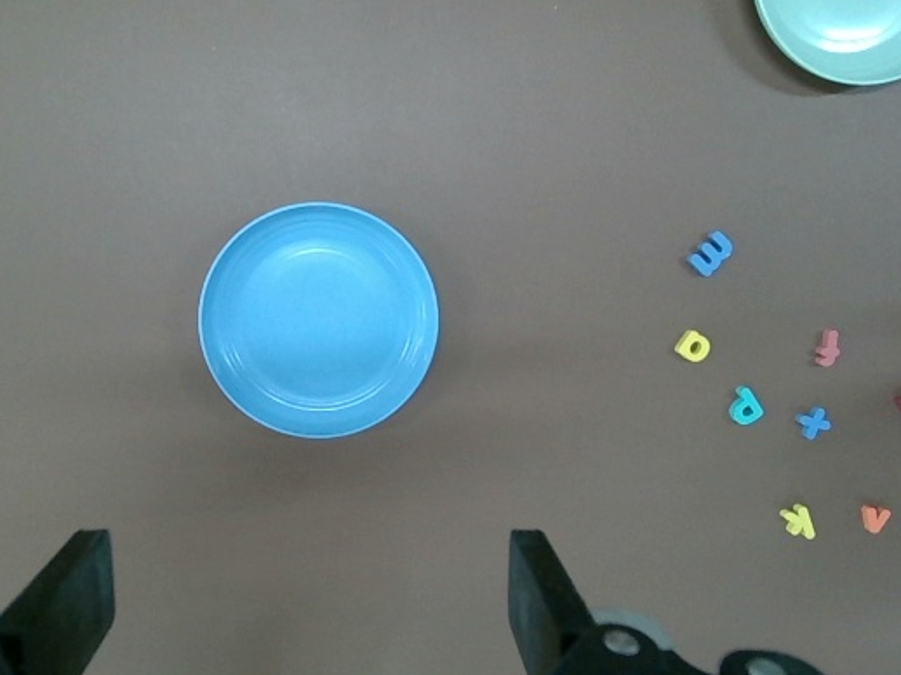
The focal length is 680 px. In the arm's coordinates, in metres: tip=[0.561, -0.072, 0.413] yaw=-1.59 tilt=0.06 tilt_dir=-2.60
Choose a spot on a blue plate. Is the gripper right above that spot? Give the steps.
Blue plate: at (317, 307)
Spot straight below the gripper: (327, 295)
Error right in the image ≈ -0.009 m
Error up in the image ≈ -0.010 m
Image right, in the arm's axes = (cos(yaw), sin(yaw)) = (cos(-1.59), sin(-1.59)) = (-0.019, -1.000)
Image up, in the arm's axes = (-sin(yaw), cos(yaw)) = (1.000, -0.019)
Move = error right × image right + error up × image up = -0.009 × (-0.019, -1.000) + (-0.010) × (1.000, -0.019) = (-0.010, 0.009) m
Goal = tip + move = (0.561, -0.072) + (-0.010, 0.009) = (0.551, -0.063) m
Distance to move = √((-0.010)² + 0.009²) = 0.013 m
Lined up (within 0.02 m)? 0.013 < 0.02, so yes
